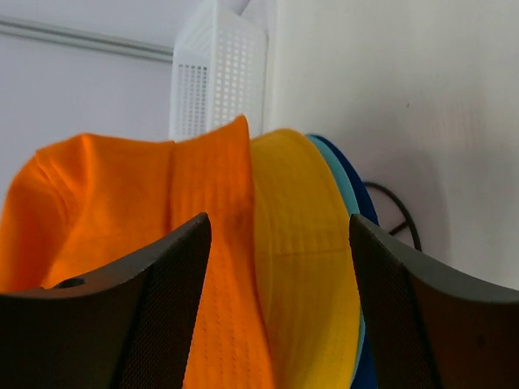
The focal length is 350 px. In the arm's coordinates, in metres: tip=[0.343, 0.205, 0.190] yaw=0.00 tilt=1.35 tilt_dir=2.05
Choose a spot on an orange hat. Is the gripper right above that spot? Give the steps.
Orange hat: pixel (131, 232)
Going straight down, the gripper lands at: (510, 218)
Gap right in the image ≈ -0.054 m
Gap up in the image ≈ -0.007 m
Image right, in the arm's axes = (cos(yaw), sin(yaw)) = (cos(0.00), sin(0.00)) = (1.000, 0.000)
Image up, in the arm's axes = (-sin(yaw), cos(yaw)) = (0.000, 1.000)
Move = gap right × image right + gap up × image up = -0.054 × (1.000, 0.000) + (-0.007) × (0.000, 1.000) = (-0.054, -0.007) m
New position = tip + move = (0.343, 0.205) + (-0.054, -0.007) = (0.289, 0.198) m
Distance to move = √((-0.054)² + (-0.007)²) = 0.054 m
Lined up (within 0.02 m)? 0.054 ≥ 0.02, so no
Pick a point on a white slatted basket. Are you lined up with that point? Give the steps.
White slatted basket: pixel (219, 65)
Going straight down, the gripper lands at: (510, 218)
Gap right in the image ≈ -0.335 m
Gap up in the image ≈ 0.237 m
Image right, in the arm's axes = (cos(yaw), sin(yaw)) = (cos(0.00), sin(0.00)) = (1.000, 0.000)
Image up, in the arm's axes = (-sin(yaw), cos(yaw)) = (0.000, 1.000)
Move = gap right × image right + gap up × image up = -0.335 × (1.000, 0.000) + 0.237 × (0.000, 1.000) = (-0.335, 0.237) m
New position = tip + move = (0.343, 0.205) + (-0.335, 0.237) = (0.008, 0.442) m
Distance to move = √((-0.335)² + 0.237²) = 0.410 m
Lined up (within 0.02 m)? 0.410 ≥ 0.02, so no
